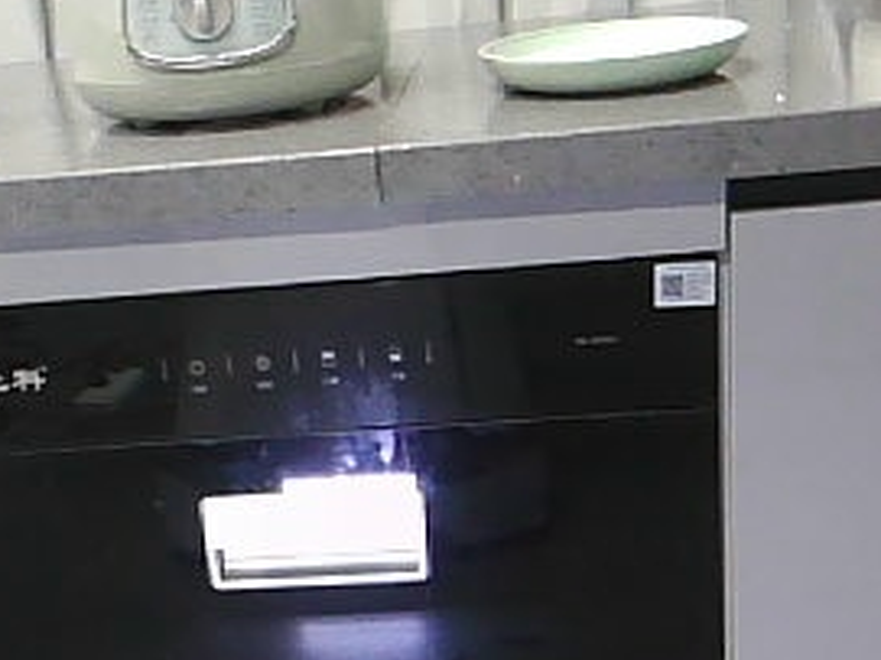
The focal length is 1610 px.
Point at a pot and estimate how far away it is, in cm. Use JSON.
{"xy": [238, 21], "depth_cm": 110.5}
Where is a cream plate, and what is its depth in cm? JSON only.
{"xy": [694, 43], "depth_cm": 110.7}
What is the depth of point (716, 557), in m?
1.139
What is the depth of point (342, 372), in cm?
113.3
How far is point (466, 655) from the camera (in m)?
1.234
